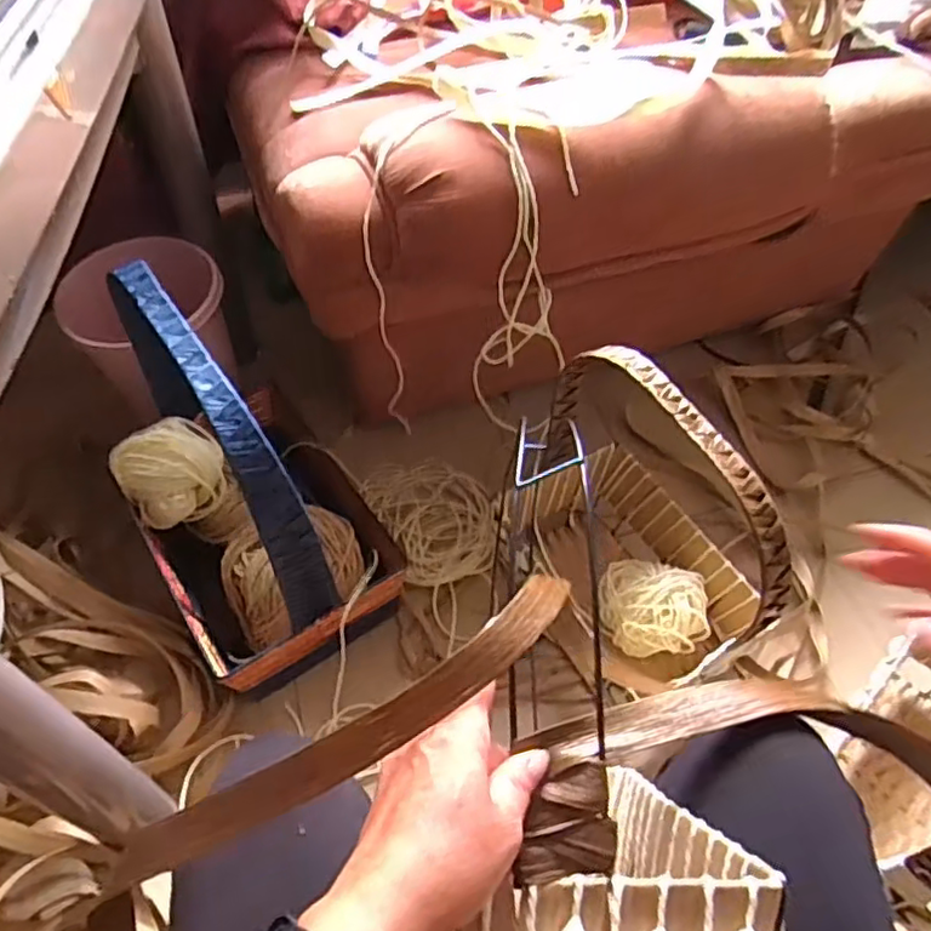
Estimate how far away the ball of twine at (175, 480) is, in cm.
104.0
